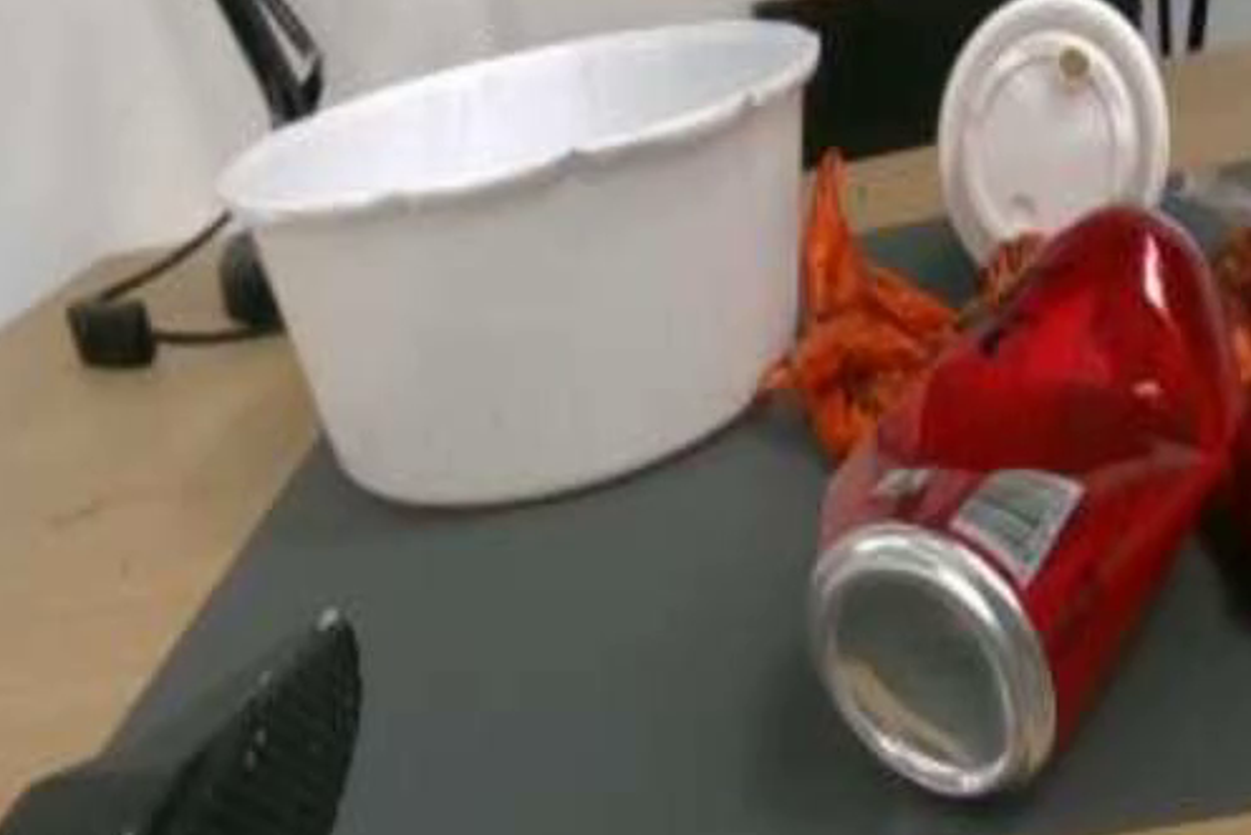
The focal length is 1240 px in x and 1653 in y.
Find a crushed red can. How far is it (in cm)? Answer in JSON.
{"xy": [1012, 510], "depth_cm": 25.4}
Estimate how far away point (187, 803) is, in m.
0.088
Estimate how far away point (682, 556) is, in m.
0.383
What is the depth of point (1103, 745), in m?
0.278
